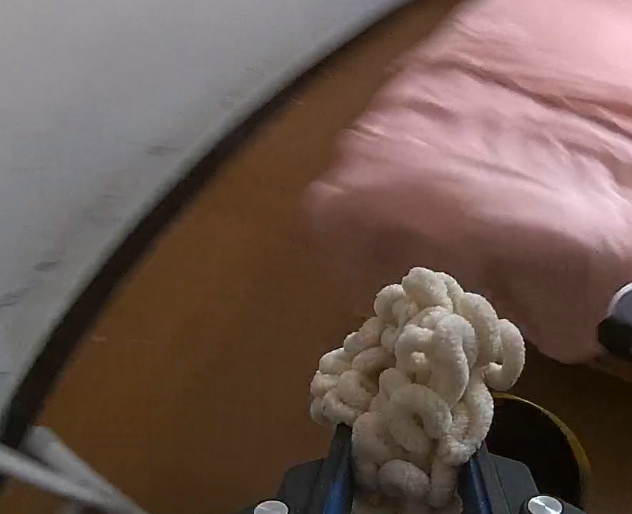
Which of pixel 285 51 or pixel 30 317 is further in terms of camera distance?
pixel 285 51

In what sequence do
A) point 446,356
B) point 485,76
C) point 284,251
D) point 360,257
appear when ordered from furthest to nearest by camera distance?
1. point 284,251
2. point 485,76
3. point 360,257
4. point 446,356

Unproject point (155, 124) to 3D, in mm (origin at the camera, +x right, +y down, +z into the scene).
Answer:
(-377, -308, 935)

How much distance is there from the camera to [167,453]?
0.722 metres

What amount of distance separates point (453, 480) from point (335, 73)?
1.578m

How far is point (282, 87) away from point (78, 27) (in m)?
0.776

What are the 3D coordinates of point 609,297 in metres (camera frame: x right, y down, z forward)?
(0.321, 0.037, 0.403)

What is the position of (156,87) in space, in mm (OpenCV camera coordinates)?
(-369, -382, 889)

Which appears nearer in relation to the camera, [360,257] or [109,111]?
[360,257]

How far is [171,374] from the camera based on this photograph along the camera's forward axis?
2.691 ft

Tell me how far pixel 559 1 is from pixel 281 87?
2.945 ft

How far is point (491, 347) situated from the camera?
0.346ft

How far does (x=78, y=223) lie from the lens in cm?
82.8

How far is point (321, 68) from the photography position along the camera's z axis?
149.3cm

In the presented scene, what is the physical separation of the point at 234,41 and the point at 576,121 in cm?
85.5

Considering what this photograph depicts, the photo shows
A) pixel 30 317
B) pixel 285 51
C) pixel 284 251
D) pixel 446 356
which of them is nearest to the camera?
pixel 446 356

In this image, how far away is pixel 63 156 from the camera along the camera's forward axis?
0.738m

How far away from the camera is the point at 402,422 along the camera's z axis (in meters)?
0.094

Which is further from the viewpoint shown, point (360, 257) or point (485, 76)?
point (485, 76)

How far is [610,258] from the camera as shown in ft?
1.277

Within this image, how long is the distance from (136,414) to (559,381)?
2.687 feet

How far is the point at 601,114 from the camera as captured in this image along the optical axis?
1.979ft

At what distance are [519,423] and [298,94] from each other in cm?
124.1
